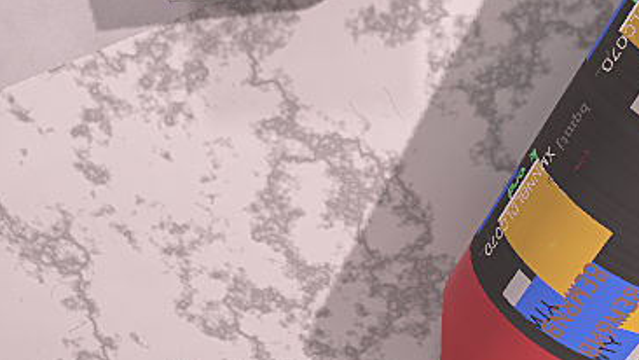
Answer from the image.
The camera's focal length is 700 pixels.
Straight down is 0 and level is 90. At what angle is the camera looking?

32°

